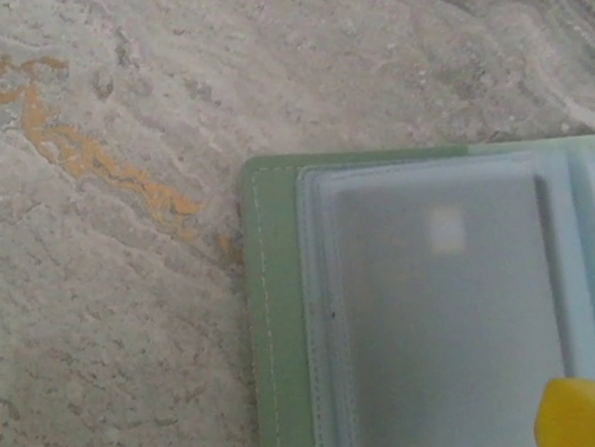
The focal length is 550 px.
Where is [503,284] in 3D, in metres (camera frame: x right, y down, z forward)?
(0.048, 0.014, 0.132)

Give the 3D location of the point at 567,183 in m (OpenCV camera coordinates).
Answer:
(0.066, -0.010, 0.139)

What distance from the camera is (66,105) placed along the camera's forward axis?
5.13 inches

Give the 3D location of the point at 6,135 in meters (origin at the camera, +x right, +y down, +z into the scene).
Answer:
(-0.071, -0.021, 0.127)

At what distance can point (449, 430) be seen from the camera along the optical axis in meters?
0.127

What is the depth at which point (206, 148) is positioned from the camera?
134 millimetres

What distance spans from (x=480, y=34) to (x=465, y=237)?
0.058 meters

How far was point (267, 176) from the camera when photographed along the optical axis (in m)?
0.128

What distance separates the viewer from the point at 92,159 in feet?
0.426

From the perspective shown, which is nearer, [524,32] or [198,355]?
[198,355]

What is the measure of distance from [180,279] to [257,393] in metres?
0.032

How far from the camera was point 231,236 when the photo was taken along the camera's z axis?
5.24 inches

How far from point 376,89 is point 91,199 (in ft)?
0.253

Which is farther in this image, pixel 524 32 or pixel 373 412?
pixel 524 32

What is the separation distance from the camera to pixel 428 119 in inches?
5.66

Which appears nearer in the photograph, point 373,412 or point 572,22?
point 373,412

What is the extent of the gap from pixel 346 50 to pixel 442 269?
0.061 metres

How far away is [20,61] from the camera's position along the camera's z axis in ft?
0.425

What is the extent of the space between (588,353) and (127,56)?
0.135m

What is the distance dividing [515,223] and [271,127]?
0.207 feet

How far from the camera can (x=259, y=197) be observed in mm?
127
